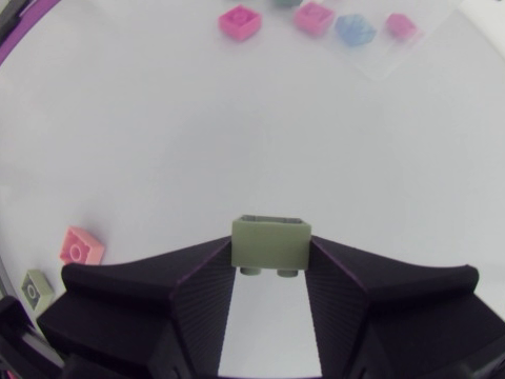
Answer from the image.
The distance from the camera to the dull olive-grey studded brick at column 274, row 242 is 9.2 centimetres.
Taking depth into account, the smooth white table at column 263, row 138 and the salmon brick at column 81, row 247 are 17.3 centimetres apart.
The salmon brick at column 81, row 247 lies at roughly 15.0 centimetres from the camera.
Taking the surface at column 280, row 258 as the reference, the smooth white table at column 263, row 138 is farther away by 9.5 centimetres.
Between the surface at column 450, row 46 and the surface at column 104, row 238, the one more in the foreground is the surface at column 104, row 238.
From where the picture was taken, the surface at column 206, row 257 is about 6.9 centimetres away.
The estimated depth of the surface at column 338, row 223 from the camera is 17.3 centimetres.
